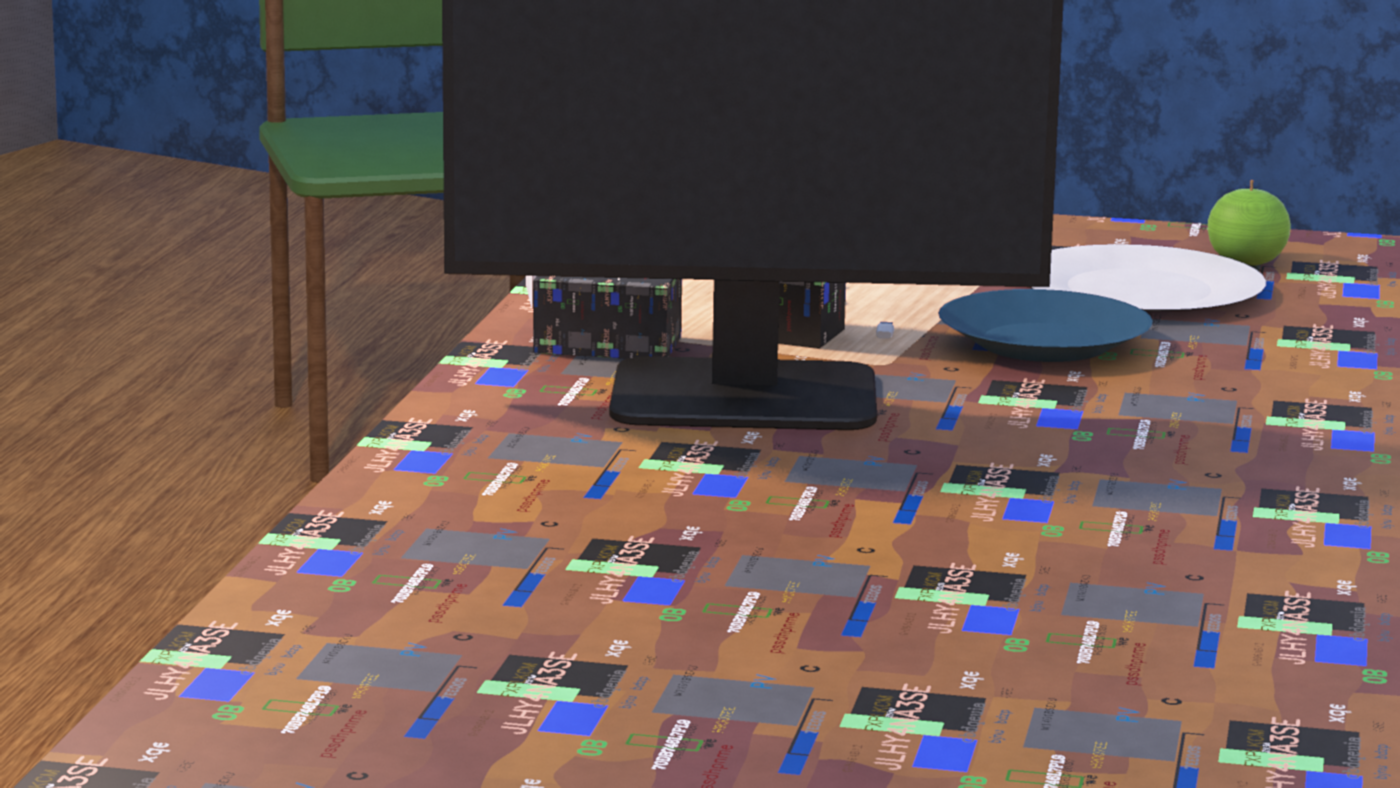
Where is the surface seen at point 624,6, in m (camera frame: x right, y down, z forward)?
(-0.061, -0.313, 2.655)

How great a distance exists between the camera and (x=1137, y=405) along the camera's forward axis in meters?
2.749

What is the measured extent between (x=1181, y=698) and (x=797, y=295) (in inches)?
32.93

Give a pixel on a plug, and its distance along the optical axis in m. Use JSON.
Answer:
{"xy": [885, 330], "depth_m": 2.927}

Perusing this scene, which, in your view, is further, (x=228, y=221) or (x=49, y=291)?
(x=228, y=221)

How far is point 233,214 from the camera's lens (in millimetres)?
6395

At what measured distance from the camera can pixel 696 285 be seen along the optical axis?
3.093 m

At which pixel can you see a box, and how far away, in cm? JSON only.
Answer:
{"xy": [606, 316], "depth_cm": 284.8}

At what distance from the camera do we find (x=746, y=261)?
8.903 ft

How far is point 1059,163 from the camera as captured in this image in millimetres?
5830

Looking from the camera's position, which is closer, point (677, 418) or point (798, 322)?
point (677, 418)

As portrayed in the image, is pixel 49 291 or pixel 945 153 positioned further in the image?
pixel 49 291

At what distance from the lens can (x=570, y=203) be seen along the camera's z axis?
270.4cm

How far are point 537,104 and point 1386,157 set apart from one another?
3.123 metres

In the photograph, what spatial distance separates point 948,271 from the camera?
271.1 cm

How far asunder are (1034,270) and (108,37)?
446.5 cm

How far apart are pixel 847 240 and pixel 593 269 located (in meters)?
0.211

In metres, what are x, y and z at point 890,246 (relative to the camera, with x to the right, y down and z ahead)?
(0.157, -0.121, 2.706)

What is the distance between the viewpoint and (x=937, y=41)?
8.710 feet
